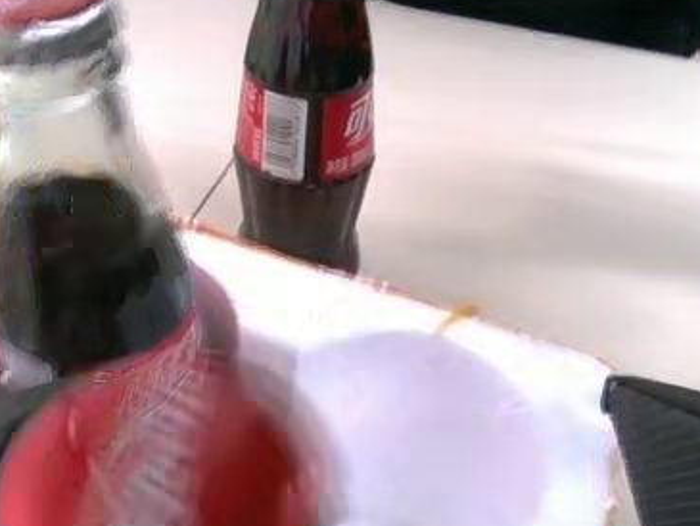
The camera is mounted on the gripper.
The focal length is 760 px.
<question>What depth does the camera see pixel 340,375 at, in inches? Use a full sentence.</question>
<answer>Relative to the camera, pixel 340,375 sits at a depth of 7.7 inches.</answer>
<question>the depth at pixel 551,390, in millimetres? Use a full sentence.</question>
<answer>The distance between the lens and pixel 551,390 is 191 millimetres.</answer>
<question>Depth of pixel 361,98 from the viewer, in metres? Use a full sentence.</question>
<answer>The depth of pixel 361,98 is 0.290 metres.</answer>
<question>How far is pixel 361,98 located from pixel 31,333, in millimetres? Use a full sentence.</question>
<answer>The estimated distance from pixel 31,333 to pixel 361,98 is 166 millimetres.</answer>
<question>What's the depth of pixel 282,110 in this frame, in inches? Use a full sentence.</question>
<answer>Pixel 282,110 is at a depth of 11.1 inches.</answer>
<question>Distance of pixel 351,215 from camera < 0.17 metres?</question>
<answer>No.</answer>
